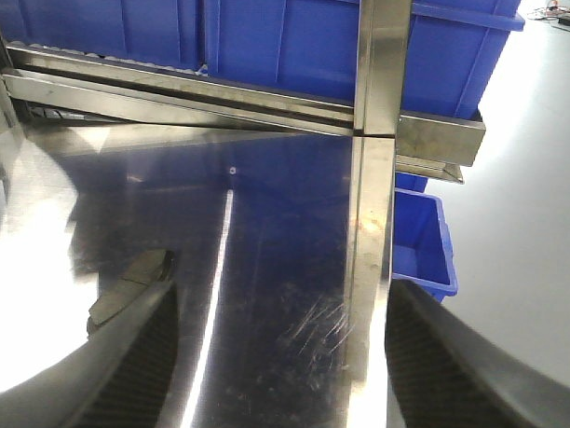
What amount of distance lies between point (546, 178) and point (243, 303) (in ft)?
5.98

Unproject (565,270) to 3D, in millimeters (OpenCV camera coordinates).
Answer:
(892, 180, 1492)

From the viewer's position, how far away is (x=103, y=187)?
0.58 meters

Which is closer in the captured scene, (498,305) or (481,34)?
(481,34)

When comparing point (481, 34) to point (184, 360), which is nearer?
point (184, 360)

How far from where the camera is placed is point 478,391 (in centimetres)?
7.4

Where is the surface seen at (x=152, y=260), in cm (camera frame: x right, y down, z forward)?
(-13.0, 4.6, 45.3)

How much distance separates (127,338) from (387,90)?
2.002 feet

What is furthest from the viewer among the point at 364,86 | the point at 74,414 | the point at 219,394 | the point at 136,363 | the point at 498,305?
the point at 498,305

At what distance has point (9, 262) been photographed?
1.550ft

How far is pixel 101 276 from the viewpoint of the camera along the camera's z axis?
17.93 inches

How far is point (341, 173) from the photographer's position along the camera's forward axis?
597mm

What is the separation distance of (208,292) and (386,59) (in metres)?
0.39

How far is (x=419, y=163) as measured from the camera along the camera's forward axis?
77.2 cm

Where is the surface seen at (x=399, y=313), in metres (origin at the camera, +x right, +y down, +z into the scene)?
(0.027, 0.023, 0.110)

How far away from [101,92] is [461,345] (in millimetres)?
749

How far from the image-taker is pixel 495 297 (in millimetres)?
1415

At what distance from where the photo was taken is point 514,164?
1.96 metres

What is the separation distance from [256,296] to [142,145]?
1.165 ft

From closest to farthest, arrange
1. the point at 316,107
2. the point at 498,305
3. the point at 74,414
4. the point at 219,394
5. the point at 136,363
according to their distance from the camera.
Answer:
the point at 74,414 → the point at 136,363 → the point at 219,394 → the point at 316,107 → the point at 498,305

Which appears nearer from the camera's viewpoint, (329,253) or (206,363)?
(206,363)

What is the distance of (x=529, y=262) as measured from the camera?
152.3cm

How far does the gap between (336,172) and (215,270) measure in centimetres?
22.5
